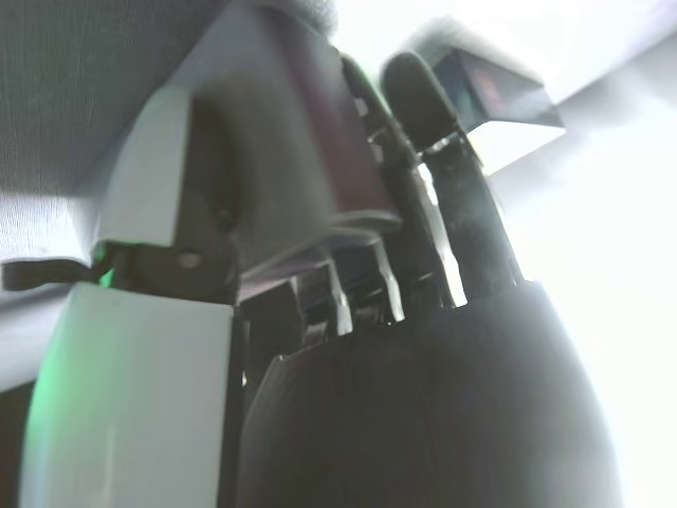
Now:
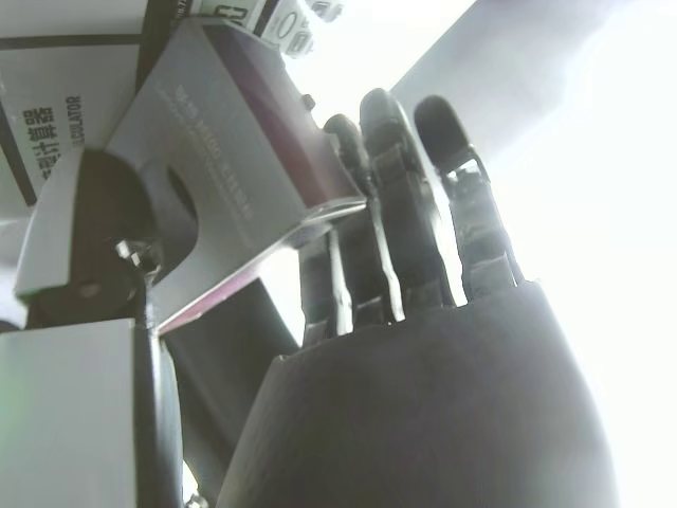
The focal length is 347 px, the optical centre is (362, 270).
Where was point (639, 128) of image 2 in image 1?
[623, 207]
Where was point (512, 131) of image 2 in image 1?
[538, 201]
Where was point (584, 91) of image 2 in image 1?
[588, 181]
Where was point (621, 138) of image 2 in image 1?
[611, 212]
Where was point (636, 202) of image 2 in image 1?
[620, 254]
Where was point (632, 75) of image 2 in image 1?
[619, 175]
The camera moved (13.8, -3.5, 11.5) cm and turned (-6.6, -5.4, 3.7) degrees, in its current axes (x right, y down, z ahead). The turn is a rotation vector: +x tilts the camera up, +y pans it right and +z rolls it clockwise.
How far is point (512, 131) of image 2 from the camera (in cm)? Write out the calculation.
Same point in image 1: (538, 201)
Lens distortion: small
Without the rotation = (538, 201) rotated by (6.6, 5.4, -3.7) degrees = (581, 140)
Parallax in x = 581 - 512 = 69 px
Pixels from centre = 581 - 362 = 219 px
Depth = (focal length · move right - pixels from centre · move ahead) / parallax = (347 · 13.8 - 219 · 11.5) / 69 = (4788.6 - 2518.5) / 69 = 2270.1 / 69 = 32.9 cm
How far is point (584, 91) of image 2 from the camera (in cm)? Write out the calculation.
Same point in image 1: (588, 181)
Lens distortion: small
Without the rotation = (588, 181) rotated by (6.6, 5.4, -3.7) degrees = (640, 111)
Parallax in x = 640 - 584 = 56 px
Pixels from centre = 640 - 362 = 278 px
Depth = (focal length · move right - pixels from centre · move ahead) / parallax = (347 · 13.8 - 278 · 11.5) / 56 = (4788.6 - 3197) / 56 = 1591.6 / 56 = 28.4 cm
